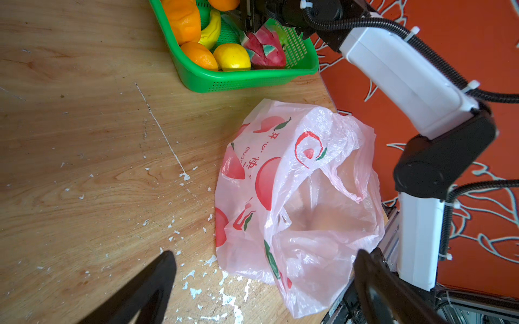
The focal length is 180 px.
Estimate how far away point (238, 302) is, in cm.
29.5
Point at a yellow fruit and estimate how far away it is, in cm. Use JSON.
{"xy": [231, 55], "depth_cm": 35.2}
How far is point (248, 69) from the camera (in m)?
0.376
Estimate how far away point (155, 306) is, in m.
0.081
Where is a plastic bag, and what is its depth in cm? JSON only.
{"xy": [298, 211], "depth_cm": 41.8}
